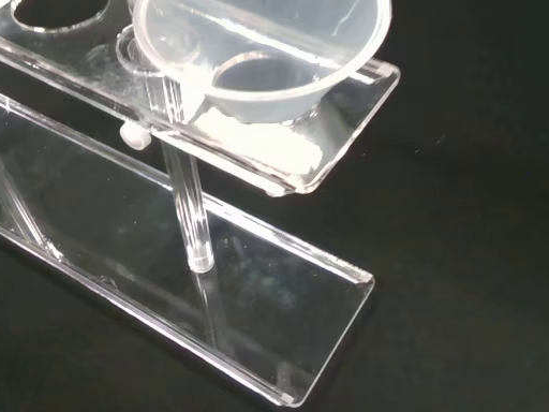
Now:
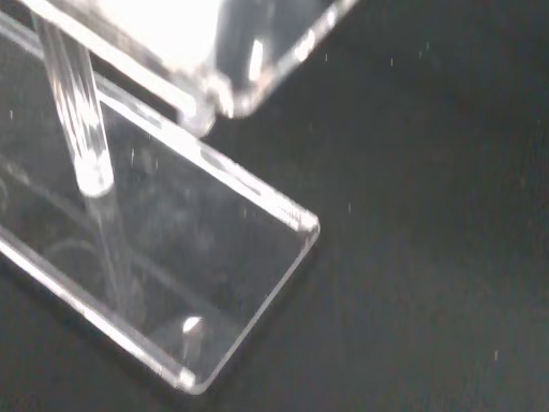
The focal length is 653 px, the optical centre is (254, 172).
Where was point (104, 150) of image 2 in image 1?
[207, 239]
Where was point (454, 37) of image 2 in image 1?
[462, 125]
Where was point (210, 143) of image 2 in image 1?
[282, 228]
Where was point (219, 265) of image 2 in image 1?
[300, 315]
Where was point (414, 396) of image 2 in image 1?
[463, 399]
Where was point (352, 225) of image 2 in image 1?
[399, 276]
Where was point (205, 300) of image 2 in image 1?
[293, 341]
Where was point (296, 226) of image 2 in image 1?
[356, 280]
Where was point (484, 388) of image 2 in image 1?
[518, 389]
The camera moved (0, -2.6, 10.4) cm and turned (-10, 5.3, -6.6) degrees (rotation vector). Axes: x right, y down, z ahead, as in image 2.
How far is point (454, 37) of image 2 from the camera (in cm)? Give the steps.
Same point in image 1: (462, 125)
Lens distortion: small
Corrected for the turn = (462, 125) rotated by (10, -5.3, 6.6) degrees = (412, 32)
Disparity in x = 412 − 454 = -42 px
Pixels from centre = 412 − 254 = 158 px
Depth = (focal length × move right − pixels from centre × move ahead) / disparity = (653 × 0 − 158 × 10.4) / (-42) = (0 − 1643.2) / (-42) = -1643.2 / (-42) = 39.1 cm
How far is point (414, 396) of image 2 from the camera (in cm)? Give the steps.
Same point in image 1: (463, 399)
Lens distortion: small
Corrected for the turn = (463, 399) rotated by (10, -5.3, 6.6) degrees = (371, 291)
Disparity in y = 291 − 396 = -105 px
Pixels from centre = 291 − 172 = 119 px
Depth = (focal length × move down − pixels from centre × move ahead) / disparity = (653 × (-2.6) − 119 × 10.4) / (-105) = (-1697.8 − 1237.6) / (-105) = -2935.4 / (-105) = 28.0 cm
